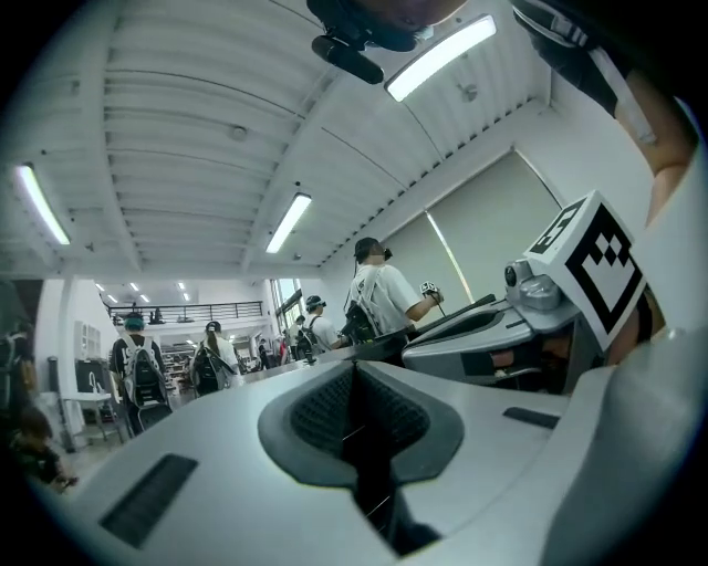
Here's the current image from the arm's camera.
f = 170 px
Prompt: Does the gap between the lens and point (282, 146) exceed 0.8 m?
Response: yes

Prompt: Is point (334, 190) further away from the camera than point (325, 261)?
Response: no

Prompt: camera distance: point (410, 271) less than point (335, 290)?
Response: yes

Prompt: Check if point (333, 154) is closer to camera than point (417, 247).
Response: yes

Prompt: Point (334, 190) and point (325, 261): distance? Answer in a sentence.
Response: The distance is about 2.11 m.

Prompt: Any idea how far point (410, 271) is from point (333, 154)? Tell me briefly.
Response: About 2.24 m apart.

